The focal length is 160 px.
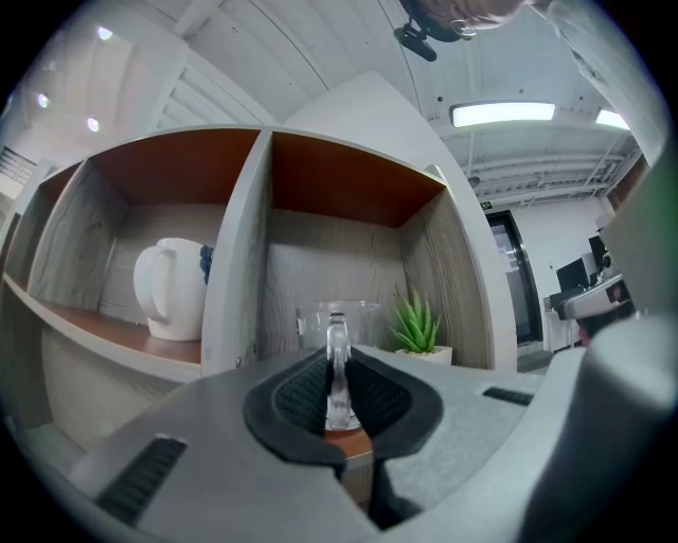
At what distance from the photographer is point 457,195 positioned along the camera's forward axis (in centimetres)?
31.3

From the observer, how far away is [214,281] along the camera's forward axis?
0.079 m

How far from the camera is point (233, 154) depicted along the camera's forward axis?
0.147 m

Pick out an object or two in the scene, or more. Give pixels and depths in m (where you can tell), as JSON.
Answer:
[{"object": "cup", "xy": [360, 325]}, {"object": "white jug", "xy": [171, 288]}, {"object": "divider", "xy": [235, 255], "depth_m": 0.095}]

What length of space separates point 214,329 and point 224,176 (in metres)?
0.207

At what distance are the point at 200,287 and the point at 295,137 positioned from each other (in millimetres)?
184

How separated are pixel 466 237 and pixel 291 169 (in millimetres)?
244

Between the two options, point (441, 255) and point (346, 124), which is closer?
point (441, 255)

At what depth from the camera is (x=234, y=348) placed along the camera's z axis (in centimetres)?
9.3

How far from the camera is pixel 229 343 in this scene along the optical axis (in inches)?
3.31

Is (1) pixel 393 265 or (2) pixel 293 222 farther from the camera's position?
(1) pixel 393 265

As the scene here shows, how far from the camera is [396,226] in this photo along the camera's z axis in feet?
1.012

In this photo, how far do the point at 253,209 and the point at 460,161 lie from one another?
2.641 meters

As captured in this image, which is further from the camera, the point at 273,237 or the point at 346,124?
the point at 346,124

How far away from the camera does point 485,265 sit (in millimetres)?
253

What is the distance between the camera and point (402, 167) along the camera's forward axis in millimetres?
181

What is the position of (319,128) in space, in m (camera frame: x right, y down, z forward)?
(-0.101, -0.791, 0.741)

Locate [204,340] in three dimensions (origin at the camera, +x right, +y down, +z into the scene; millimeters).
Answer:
(-73, 41, 68)
